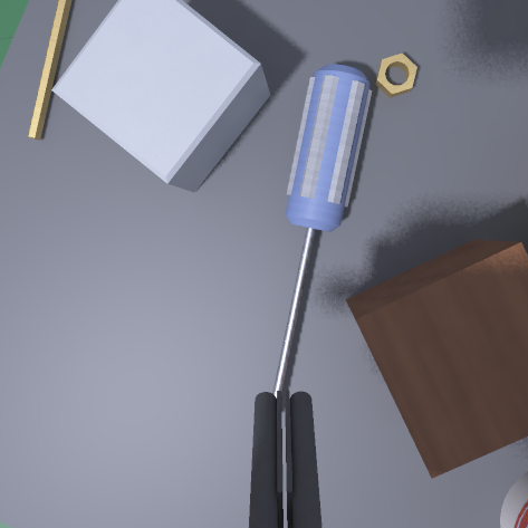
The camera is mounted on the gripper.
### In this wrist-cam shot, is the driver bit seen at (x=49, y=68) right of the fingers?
no

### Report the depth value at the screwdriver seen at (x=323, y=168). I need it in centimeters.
approximately 21.0 cm

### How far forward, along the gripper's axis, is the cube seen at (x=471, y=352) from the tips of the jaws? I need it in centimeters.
approximately 4.4 cm

